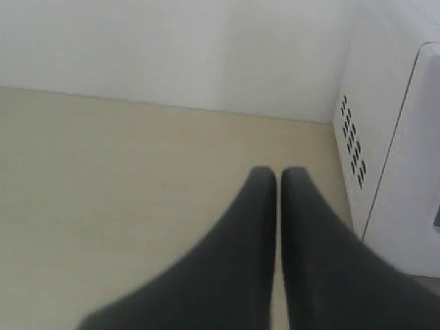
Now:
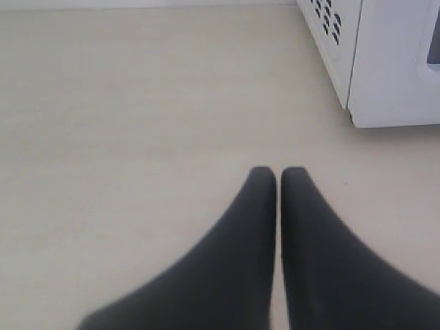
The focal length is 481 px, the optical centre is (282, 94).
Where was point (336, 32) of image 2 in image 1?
[361, 177]
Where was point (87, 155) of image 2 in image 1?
[140, 253]
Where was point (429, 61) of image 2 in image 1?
[435, 223]
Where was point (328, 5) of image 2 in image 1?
[358, 149]
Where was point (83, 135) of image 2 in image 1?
[138, 232]
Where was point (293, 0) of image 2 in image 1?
[330, 121]
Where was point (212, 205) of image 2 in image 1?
hidden
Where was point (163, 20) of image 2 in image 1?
[215, 125]
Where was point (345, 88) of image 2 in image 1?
[362, 228]
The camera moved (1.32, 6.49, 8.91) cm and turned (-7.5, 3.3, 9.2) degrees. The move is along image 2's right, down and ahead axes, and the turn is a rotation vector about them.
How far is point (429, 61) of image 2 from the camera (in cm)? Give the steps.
In image 1: (435, 223)
Lens distortion: small
Corrected for the turn = (435, 223) rotated by (7.5, -3.3, -9.2) degrees = (415, 133)
Parallax in y = 133 − 61 = 72 px
Pixels from centre = 133 − 94 = 39 px
Depth = (focal length × move down − pixels from centre × move ahead) ÷ parallax = (481 × 6.49 − 39 × 8.91) ÷ 72 = (3121.69 − 347.49) ÷ 72 = 2774.2 ÷ 72 = 38.5 cm
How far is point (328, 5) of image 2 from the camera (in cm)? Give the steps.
In image 1: (358, 149)
Lens distortion: small
Corrected for the turn = (358, 149) rotated by (7.5, -3.3, -9.2) degrees = (332, 75)
Parallax in y = 75 − 5 = 70 px
Pixels from centre = 75 − 94 = -19 px
Depth = (focal length × move down − pixels from centre × move ahead) ÷ parallax = (481 × 6.49 − (-19) × 8.91) ÷ 70 = (3121.69 − (-169.29)) ÷ 70 = 3290.98 ÷ 70 = 47.0 cm
